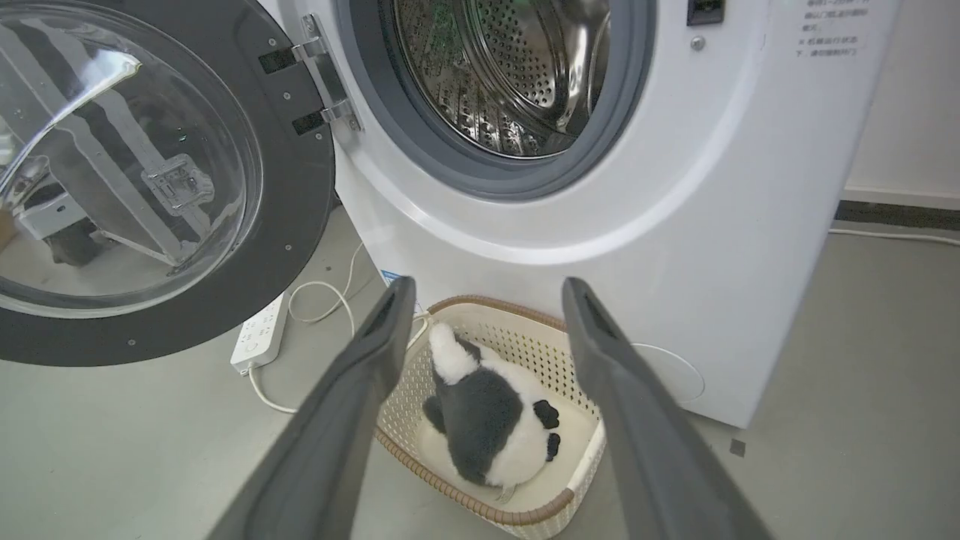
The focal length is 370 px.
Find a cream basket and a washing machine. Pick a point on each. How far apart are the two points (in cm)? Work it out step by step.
Cream basket: at (525, 334), depth ≈ 53.2 cm
Washing machine: at (604, 141), depth ≈ 32.9 cm
Offset in the image plane ≈ 21.5 cm
Depth offset = 53.2 - 32.9 = 20.3 cm
Total distance = √(offset in the image plane² + depth offset²) = √(21.5² + 20.3²) = 29.6 cm
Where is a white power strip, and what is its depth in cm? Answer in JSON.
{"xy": [261, 331], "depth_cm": 85.6}
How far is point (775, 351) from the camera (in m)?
0.348
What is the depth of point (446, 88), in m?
0.529
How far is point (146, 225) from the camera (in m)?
0.397
